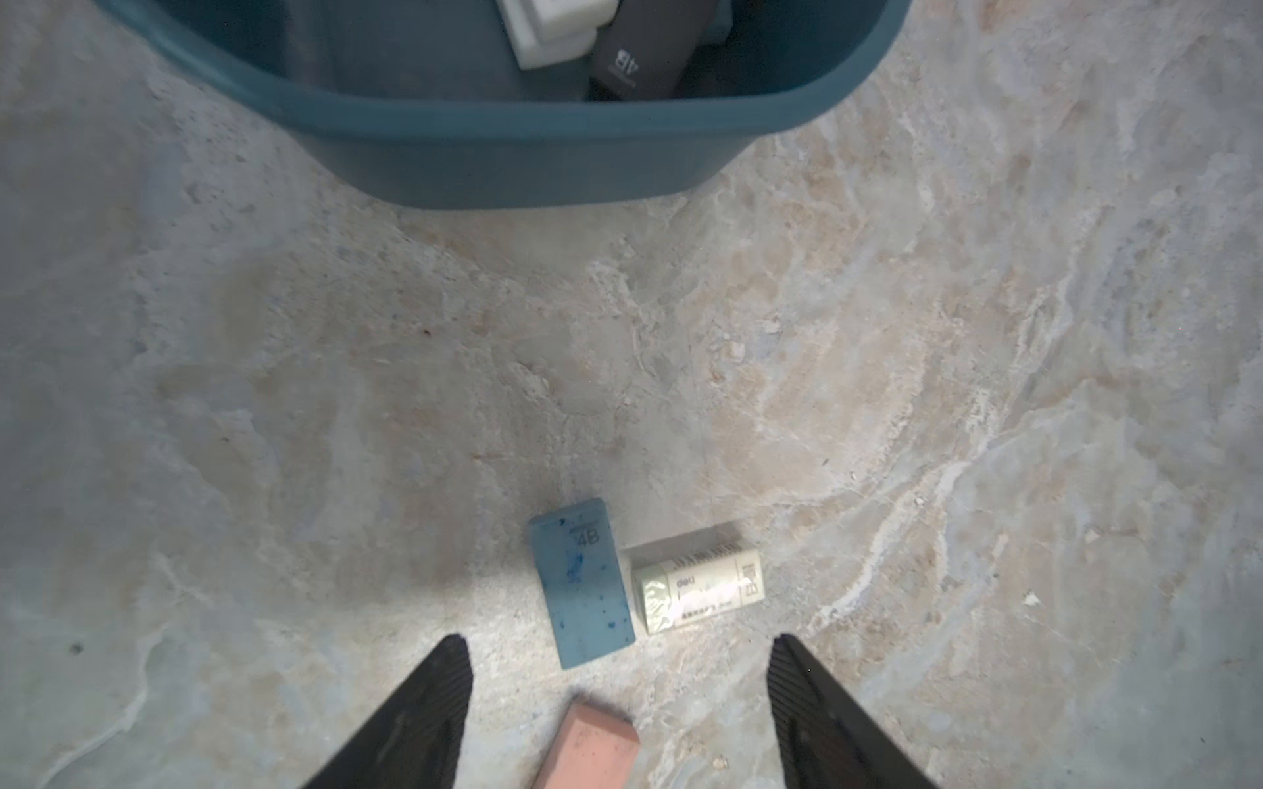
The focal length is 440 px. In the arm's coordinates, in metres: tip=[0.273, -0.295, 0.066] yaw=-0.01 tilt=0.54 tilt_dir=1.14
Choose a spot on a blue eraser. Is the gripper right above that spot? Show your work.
Blue eraser: at (580, 580)
Where the gripper would land: (589, 576)
Gap right in the image: about -0.003 m
Gap up in the image: about -0.001 m
Image right, in the arm's axes = (cos(yaw), sin(yaw)) = (cos(-0.01), sin(-0.01)) = (1.000, -0.010)
Image up, in the arm's axes = (-sin(yaw), cos(yaw)) = (0.010, 1.000)
Move = gap right * image right + gap up * image up = -0.003 * (1.000, -0.010) + (-0.001) * (0.010, 1.000) = (-0.003, -0.001) m
Goal = tip + move = (0.273, -0.295) + (-0.003, -0.001) = (0.270, -0.296) m
Distance to move = sqrt((-0.003)^2 + (-0.001)^2) = 0.003 m
Lined up (within 0.02 m)? 0.003 < 0.02, so yes
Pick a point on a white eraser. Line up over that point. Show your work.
White eraser: at (698, 580)
Where the gripper would land: (589, 576)
Gap right in the image: about 0.035 m
Gap up in the image: about -0.005 m
Image right, in the arm's axes = (cos(yaw), sin(yaw)) = (cos(-0.01), sin(-0.01)) = (1.000, -0.010)
Image up, in the arm's axes = (-sin(yaw), cos(yaw)) = (0.010, 1.000)
Move = gap right * image right + gap up * image up = 0.035 * (1.000, -0.010) + (-0.005) * (0.010, 1.000) = (0.035, -0.005) m
Goal = tip + move = (0.273, -0.295) + (0.035, -0.005) = (0.308, -0.300) m
Distance to move = sqrt(0.035^2 + (-0.005)^2) = 0.035 m
Lined up before the move (within 0.02 m)? 0.035 >= 0.02, so no
